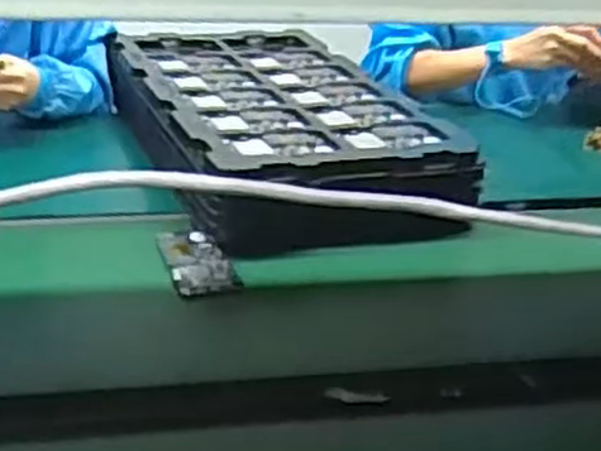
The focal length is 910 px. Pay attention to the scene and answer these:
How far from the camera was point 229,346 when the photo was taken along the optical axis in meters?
1.008

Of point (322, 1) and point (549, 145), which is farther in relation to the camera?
point (549, 145)

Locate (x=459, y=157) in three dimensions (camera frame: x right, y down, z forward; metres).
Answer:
(0.181, -0.078, 1.078)

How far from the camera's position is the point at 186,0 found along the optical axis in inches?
10.50

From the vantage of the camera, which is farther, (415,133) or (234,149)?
(415,133)

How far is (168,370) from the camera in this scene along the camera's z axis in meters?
0.959

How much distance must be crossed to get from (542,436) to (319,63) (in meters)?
0.727

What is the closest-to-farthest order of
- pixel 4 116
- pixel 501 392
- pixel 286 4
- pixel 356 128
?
pixel 286 4 < pixel 501 392 < pixel 356 128 < pixel 4 116

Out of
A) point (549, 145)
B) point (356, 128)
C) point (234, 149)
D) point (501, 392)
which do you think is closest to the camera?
point (501, 392)

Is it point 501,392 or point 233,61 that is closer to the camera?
point 501,392

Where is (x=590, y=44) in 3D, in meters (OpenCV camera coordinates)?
(0.414, -0.260, 1.383)

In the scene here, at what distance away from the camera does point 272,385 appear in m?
0.809

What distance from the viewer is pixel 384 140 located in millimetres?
1096

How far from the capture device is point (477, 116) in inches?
58.78

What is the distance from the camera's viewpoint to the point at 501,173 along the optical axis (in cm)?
129.3

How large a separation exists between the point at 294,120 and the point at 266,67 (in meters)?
0.229

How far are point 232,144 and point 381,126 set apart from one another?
21.1 cm

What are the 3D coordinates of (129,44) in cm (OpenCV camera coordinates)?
(-25.8, -27.3, 136.2)

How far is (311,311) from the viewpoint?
1.042 meters

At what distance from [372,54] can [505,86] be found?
0.224 metres

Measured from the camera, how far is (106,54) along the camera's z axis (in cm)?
134.0

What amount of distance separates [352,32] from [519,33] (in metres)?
0.252

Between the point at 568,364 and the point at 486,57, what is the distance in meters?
0.697
